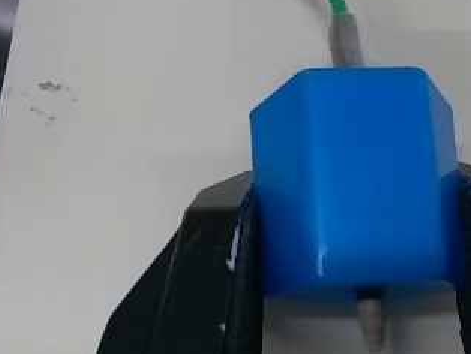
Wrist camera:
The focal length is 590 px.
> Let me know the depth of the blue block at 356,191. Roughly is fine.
8 centimeters
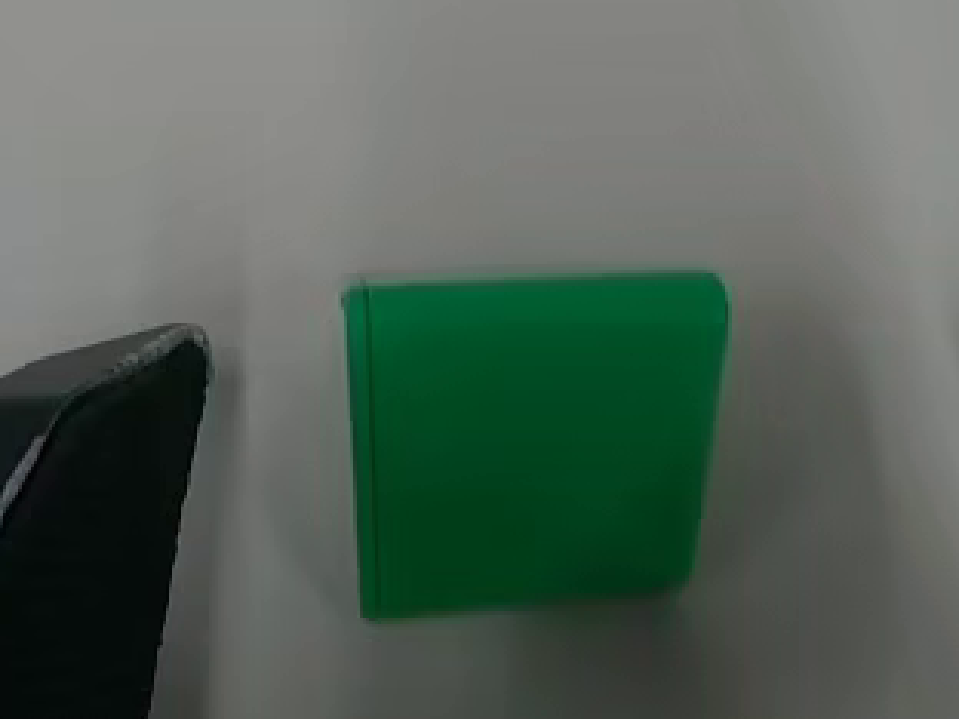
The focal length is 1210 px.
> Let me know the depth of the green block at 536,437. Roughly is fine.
10 centimeters
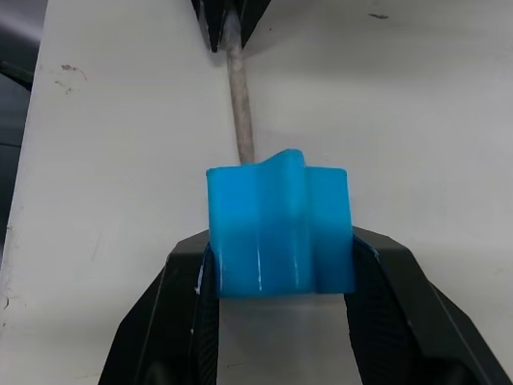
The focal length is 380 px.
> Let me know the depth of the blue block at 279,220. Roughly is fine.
8 centimeters
